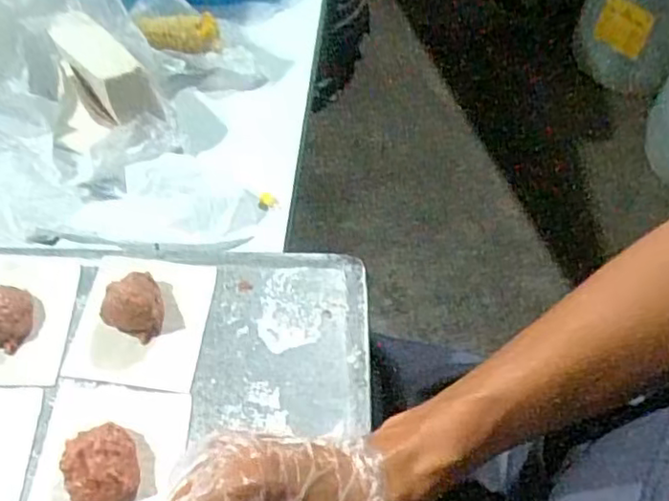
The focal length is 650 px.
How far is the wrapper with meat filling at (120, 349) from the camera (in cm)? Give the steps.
Edge pixels: (81, 314), (204, 332)
Real span ≈ 7.1 cm
Span in the image = √((204 - 81)² + (332 - 314)²) = 124 px
Distance from the camera = focal length × real span / span in the image = 650 × 7.1 / 124 = 37.2 cm
